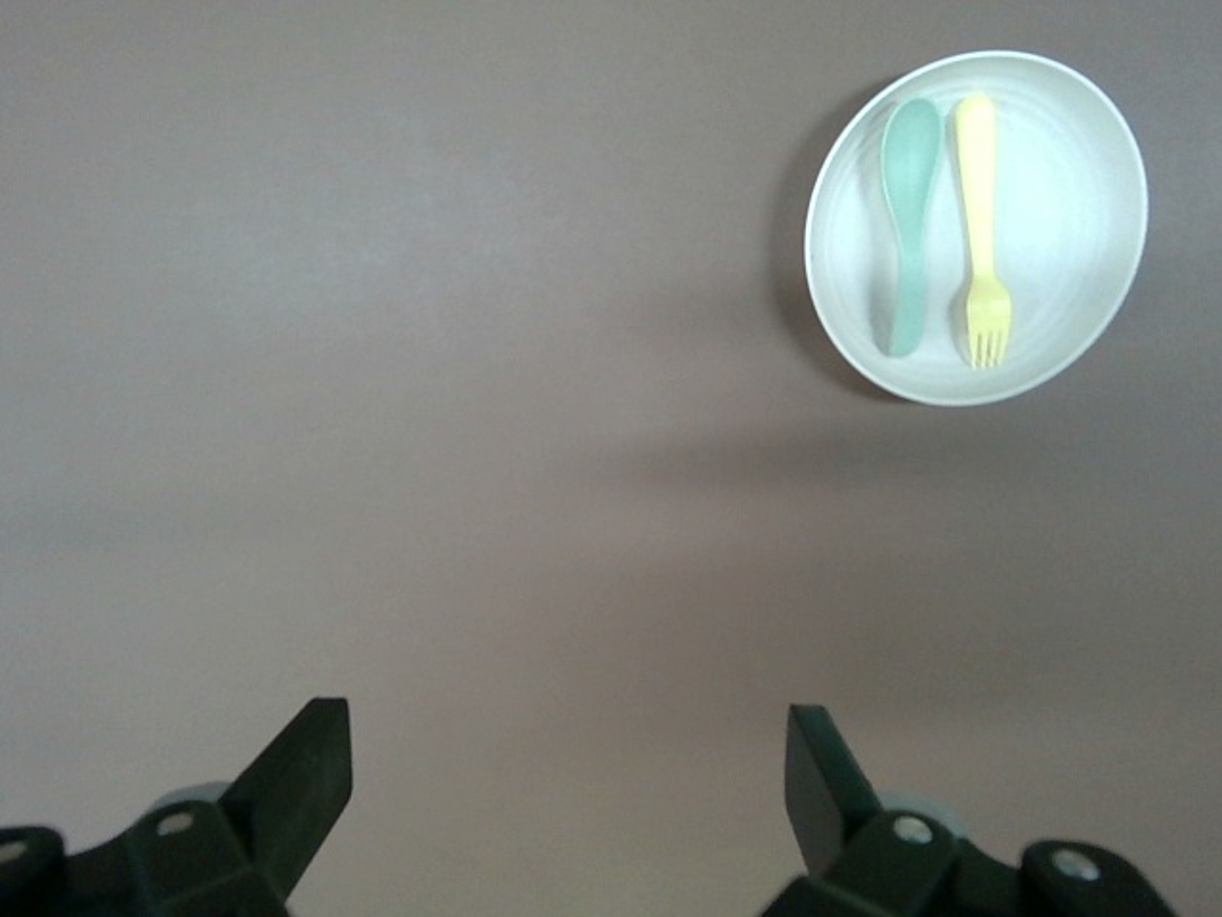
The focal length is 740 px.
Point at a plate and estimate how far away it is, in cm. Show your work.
Pixel: (1072, 172)
Endpoints: (976, 52), (976, 404)
Size in the image = 404 − 52 = 352 px
True size ≈ 20.4 cm
Depth = focal length × true size ÷ size in the image = 740 × 20.4 ÷ 352 = 42.9 cm
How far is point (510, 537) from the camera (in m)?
0.510
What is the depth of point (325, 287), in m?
0.469
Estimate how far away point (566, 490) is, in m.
0.501
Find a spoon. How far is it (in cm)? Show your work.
Pixel: (913, 128)
Endpoints: (912, 100), (912, 350)
Size in the image = 350 − 100 = 250 px
True size ≈ 14.6 cm
Depth = focal length × true size ÷ size in the image = 740 × 14.6 ÷ 250 = 43.2 cm
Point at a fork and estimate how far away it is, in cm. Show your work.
Pixel: (974, 113)
Endpoints: (975, 94), (992, 365)
Size in the image = √((992 − 975)² + (365 − 94)²) = 272 px
True size ≈ 16.0 cm
Depth = focal length × true size ÷ size in the image = 740 × 16.0 ÷ 272 = 43.5 cm
